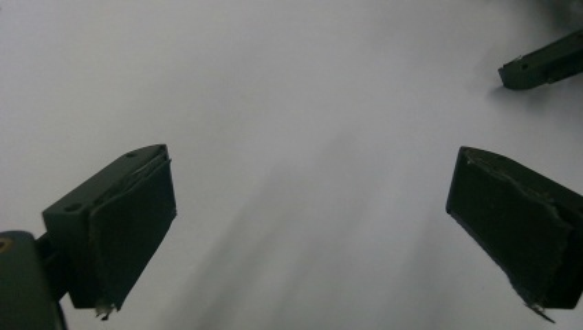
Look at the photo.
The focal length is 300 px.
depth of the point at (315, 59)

0.186m or so.

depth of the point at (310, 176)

0.158m or so.

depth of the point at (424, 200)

0.155m or so.

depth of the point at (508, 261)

0.073m or so.

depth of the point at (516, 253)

0.070m or so.

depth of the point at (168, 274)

0.136m or so.

